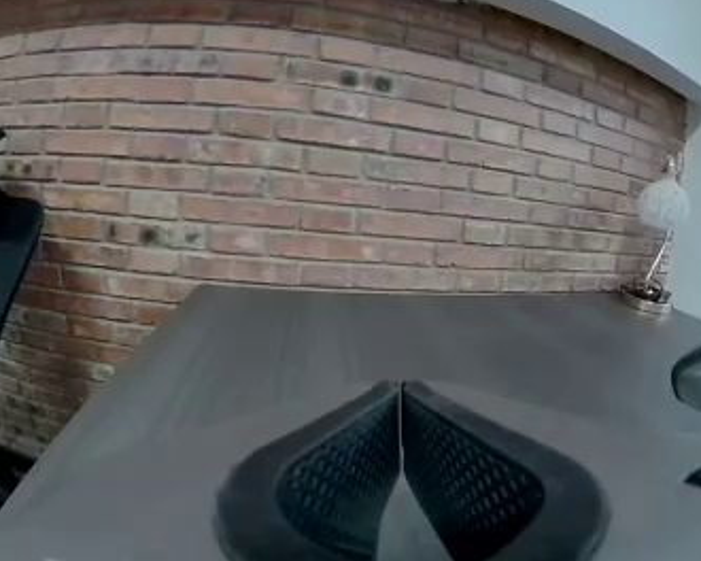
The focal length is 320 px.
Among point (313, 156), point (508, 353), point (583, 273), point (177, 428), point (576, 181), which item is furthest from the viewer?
point (583, 273)

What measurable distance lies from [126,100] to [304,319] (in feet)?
1.864

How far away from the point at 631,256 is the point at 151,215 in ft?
4.189

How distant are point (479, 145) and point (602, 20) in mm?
419

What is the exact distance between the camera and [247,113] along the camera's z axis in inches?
22.46

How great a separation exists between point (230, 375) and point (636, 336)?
0.707 meters

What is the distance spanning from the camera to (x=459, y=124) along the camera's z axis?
61.0cm

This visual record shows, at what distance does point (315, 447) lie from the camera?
0.080 metres

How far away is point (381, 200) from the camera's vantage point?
2.122ft

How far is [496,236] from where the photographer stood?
0.696m

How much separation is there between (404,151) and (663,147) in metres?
0.884

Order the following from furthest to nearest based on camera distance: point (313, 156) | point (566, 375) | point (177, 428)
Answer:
1. point (313, 156)
2. point (566, 375)
3. point (177, 428)

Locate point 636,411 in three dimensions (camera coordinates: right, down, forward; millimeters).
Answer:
(345, 180, 303)

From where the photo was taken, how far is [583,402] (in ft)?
1.101

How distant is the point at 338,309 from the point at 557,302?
524 mm

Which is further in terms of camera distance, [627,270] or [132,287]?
[627,270]

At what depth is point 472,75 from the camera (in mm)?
578

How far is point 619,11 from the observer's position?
416mm

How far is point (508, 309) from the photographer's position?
641 mm

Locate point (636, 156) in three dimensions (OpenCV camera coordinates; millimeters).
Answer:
(829, -341, 668)

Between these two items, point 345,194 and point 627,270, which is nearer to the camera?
point 345,194

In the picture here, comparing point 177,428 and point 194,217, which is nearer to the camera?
point 177,428

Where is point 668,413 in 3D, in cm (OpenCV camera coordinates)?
(39.0, 19.0, 28.5)
